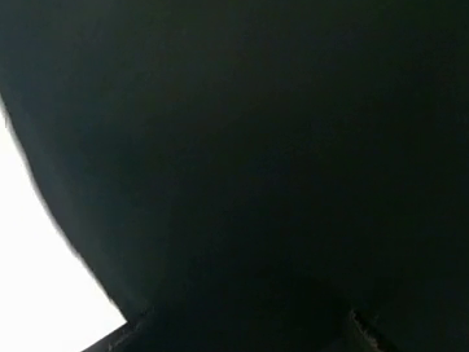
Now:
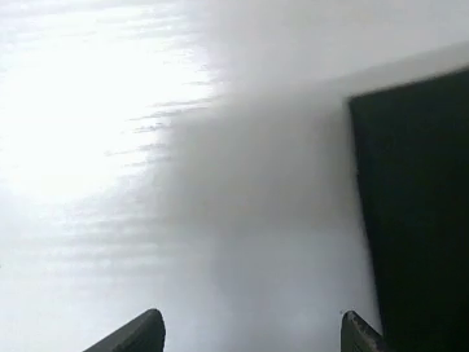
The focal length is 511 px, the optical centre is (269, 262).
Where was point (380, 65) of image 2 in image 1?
out of view
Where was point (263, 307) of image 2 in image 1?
out of view
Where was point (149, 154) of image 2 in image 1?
out of view
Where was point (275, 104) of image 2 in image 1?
out of view
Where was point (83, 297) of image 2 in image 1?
out of view
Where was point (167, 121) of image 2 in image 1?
out of view
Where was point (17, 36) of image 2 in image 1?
out of view
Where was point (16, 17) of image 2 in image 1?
out of view
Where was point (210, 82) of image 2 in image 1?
out of view
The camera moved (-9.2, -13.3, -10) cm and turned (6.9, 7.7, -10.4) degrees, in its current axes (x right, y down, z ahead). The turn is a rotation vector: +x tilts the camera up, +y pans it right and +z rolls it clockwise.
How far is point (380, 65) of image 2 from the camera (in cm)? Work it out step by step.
Match in image 1: out of view, so can't triangulate
Depth by eye: about 16.1 cm
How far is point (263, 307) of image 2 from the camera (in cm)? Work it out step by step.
Match in image 1: out of view, so can't triangulate
Depth by eye: about 19.0 cm
